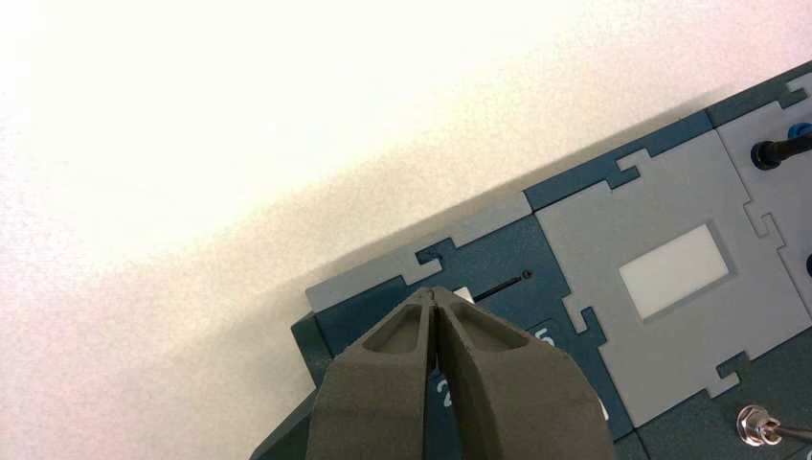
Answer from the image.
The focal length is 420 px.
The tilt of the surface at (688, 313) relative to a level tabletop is 1°.
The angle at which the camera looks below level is 80°.
